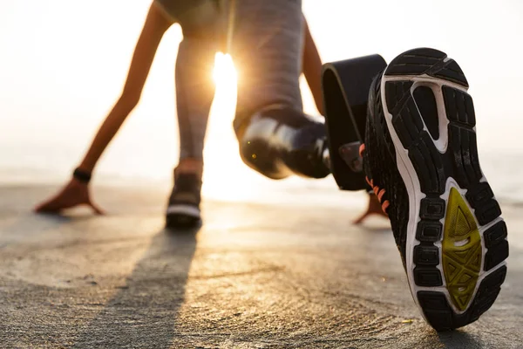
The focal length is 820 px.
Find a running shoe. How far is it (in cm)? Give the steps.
Position in the image: (436, 187)
Opposite edges: (404, 53), (465, 323)
Size in the image = √((465 - 404)² + (323 - 53)²) = 277 px
Physical size ≈ 26.0 cm
Distance = focal length × physical size / size in the image = 820 × 26.0 / 277 = 77.0 cm
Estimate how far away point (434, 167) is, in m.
0.763
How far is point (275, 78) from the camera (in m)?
1.021
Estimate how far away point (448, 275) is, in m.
0.761
